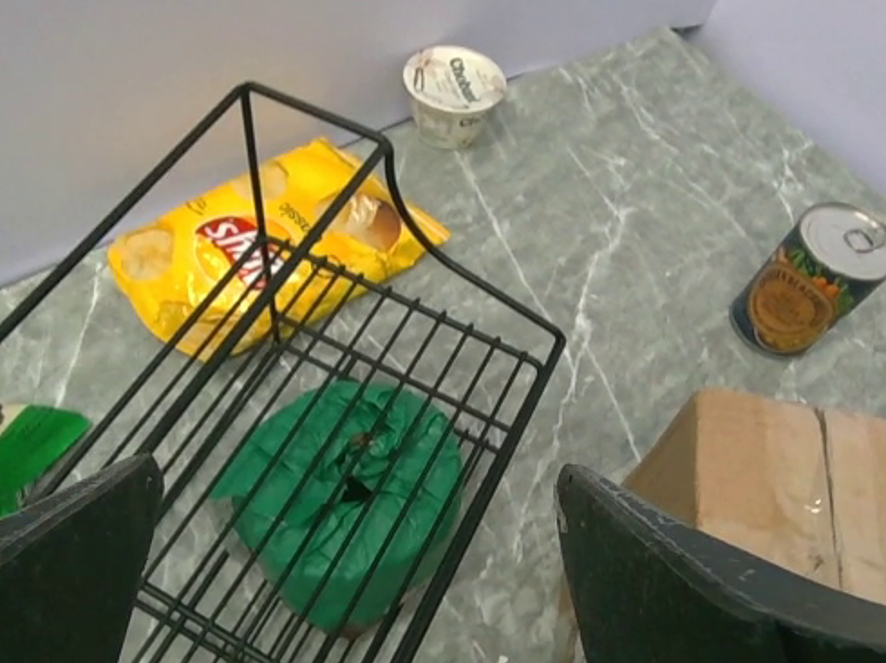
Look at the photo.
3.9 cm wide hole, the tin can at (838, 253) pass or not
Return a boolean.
False

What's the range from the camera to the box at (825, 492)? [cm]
28.8 cm.

